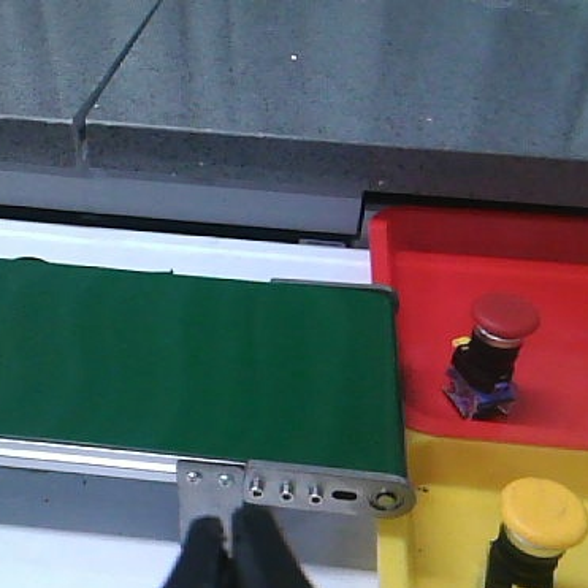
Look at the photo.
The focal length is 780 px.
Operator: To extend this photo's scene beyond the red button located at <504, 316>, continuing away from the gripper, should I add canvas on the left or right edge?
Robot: right
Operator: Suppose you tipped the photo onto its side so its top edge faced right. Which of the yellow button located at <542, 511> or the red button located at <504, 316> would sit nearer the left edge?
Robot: the yellow button
